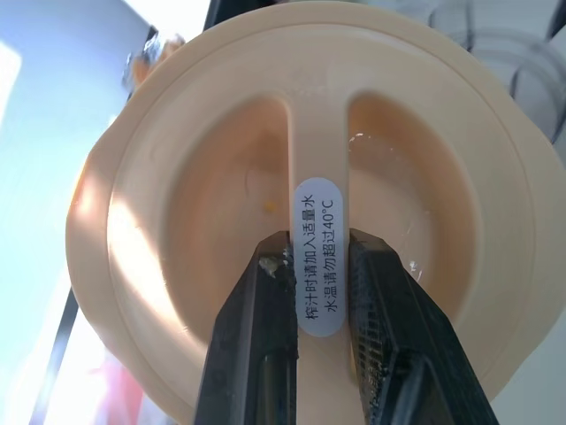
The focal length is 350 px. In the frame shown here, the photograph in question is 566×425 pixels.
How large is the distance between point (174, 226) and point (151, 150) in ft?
0.077

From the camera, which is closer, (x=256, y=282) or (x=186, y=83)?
(x=256, y=282)

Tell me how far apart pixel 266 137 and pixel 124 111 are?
43 mm

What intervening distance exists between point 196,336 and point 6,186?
30.27 inches

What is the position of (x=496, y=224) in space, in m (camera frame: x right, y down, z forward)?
(0.060, 0.003, 0.097)

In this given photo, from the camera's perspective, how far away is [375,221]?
121mm

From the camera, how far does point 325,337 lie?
8.9cm

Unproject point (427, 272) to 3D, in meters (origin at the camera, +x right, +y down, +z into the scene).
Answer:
(0.046, 0.019, 0.110)

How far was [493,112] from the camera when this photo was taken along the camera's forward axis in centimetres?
10.1

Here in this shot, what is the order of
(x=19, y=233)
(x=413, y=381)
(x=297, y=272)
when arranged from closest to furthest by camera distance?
(x=413, y=381) → (x=297, y=272) → (x=19, y=233)

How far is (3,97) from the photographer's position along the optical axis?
68.0cm

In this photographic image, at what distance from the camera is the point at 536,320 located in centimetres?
10.2

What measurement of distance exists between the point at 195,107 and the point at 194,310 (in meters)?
0.060

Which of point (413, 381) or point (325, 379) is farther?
point (325, 379)

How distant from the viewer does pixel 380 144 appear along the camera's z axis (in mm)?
114

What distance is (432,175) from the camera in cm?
10.7

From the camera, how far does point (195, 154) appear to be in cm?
10.4

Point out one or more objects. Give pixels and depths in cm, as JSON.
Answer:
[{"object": "round cream plastic blender lid", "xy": [178, 222], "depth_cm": 10.5}]
